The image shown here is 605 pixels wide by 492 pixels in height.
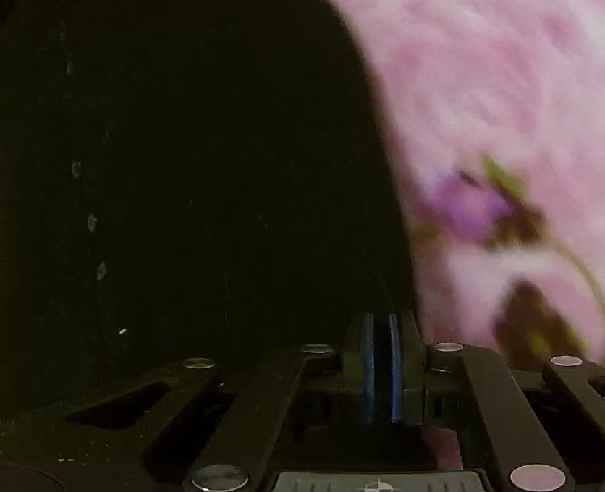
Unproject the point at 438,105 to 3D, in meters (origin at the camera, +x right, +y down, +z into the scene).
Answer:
(0.060, -0.063, 0.232)

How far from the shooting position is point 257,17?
0.255 metres

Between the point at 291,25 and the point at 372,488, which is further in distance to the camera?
the point at 291,25

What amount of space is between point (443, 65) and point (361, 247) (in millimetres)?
93

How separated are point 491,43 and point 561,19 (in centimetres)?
3.4

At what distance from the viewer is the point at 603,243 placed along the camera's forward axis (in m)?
0.187

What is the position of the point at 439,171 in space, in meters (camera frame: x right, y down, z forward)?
(0.060, -0.032, 0.230)

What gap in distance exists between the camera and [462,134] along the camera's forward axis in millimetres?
225

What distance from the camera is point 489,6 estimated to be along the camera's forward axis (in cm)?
22.1

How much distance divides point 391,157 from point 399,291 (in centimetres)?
5.8

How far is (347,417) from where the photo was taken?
94mm

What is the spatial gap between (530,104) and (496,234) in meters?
0.058

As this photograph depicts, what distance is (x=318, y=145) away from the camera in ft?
0.762

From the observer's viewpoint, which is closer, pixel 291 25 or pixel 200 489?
pixel 200 489

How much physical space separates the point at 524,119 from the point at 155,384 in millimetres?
185

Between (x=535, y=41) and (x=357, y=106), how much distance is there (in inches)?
3.34

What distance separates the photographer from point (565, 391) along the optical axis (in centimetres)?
7.6

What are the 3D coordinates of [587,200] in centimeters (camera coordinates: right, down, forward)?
(11.1, -1.6, 19.2)

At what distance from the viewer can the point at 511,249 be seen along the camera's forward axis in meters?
0.210

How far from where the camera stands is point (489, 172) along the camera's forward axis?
0.712ft
